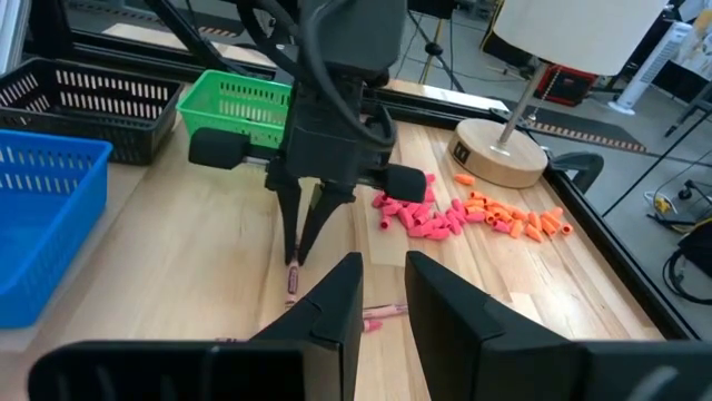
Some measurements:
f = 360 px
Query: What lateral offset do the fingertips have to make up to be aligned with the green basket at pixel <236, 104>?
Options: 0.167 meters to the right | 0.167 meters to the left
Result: 0.167 meters to the left
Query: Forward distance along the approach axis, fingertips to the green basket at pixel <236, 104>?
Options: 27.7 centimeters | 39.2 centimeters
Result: 39.2 centimeters
